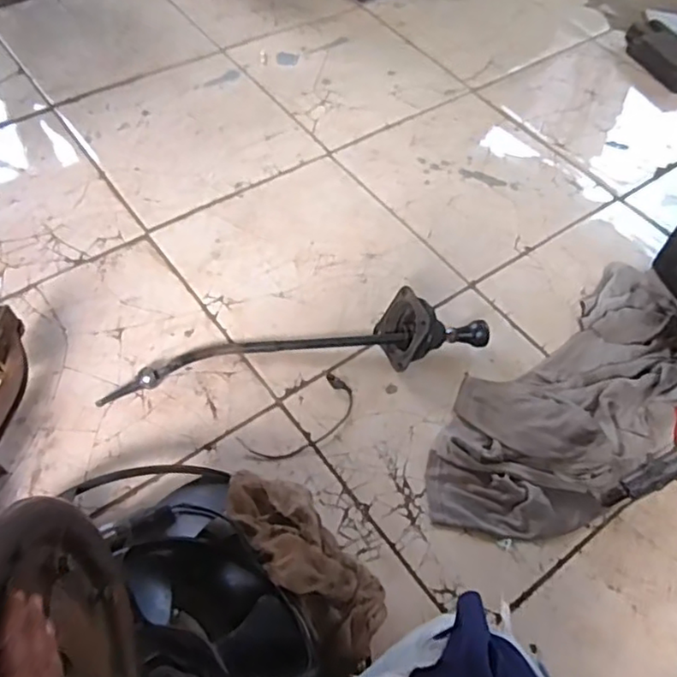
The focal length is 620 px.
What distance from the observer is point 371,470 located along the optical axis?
0.857 metres

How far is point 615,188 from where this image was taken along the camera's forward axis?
1226 millimetres

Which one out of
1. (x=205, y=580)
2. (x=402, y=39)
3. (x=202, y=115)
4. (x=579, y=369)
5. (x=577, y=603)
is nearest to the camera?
(x=205, y=580)

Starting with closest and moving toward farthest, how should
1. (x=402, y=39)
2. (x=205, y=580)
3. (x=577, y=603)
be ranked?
(x=205, y=580), (x=577, y=603), (x=402, y=39)

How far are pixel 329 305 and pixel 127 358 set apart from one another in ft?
1.065

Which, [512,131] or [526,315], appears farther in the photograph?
[512,131]

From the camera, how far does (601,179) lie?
4.067ft

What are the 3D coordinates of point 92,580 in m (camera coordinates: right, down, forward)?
(-0.206, 0.202, 0.500)

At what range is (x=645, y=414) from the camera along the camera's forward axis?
0.900m

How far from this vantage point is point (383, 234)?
43.38 inches

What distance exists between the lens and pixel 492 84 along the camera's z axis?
137.4 centimetres

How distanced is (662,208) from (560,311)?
333 millimetres

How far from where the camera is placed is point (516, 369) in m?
0.975

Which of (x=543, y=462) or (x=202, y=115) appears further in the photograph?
(x=202, y=115)

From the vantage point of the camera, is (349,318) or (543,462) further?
(349,318)

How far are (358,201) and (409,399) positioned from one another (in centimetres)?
41.0

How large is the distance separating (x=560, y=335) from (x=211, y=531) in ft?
2.070

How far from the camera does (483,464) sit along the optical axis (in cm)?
85.3

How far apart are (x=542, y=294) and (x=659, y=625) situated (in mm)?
519

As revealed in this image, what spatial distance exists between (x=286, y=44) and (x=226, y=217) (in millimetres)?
528

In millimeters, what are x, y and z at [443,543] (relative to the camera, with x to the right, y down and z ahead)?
(136, 267, 808)

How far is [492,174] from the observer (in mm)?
1213

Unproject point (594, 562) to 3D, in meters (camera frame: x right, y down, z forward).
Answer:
(0.329, 0.290, 0.813)
